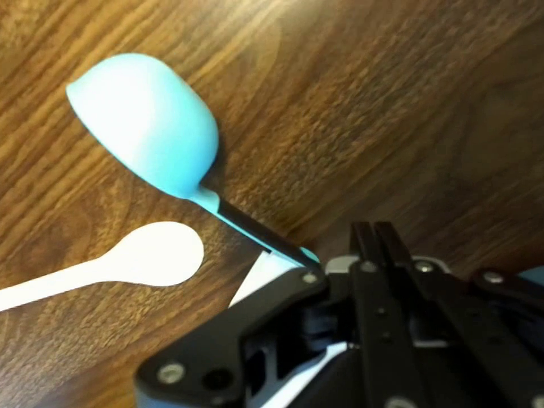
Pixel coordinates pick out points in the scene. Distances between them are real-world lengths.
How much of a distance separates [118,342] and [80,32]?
177 millimetres

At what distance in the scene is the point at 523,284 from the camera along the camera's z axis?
0.370ft

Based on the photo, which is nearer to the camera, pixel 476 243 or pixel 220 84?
pixel 220 84

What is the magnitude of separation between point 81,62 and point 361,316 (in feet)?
0.569

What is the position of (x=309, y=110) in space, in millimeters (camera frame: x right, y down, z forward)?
(18, -46, 202)

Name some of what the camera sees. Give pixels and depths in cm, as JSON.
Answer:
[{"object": "blue scoop", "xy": [155, 130], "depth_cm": 16.6}, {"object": "white spoon", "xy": [93, 271], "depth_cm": 24.0}]

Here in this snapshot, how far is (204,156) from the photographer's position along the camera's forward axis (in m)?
0.184

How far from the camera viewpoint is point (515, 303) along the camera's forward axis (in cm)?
10.6

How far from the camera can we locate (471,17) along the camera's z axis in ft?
0.605

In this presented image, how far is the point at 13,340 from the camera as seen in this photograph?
0.261m

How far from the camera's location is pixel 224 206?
22.0 centimetres

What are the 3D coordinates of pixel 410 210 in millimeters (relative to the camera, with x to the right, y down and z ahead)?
(76, 4, 223)

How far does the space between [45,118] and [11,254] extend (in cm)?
8.3

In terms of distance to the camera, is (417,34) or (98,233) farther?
(98,233)

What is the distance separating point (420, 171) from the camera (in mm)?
214

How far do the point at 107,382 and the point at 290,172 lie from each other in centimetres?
18.5

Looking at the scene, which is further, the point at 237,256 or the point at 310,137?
the point at 237,256

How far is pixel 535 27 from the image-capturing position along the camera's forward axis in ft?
0.607
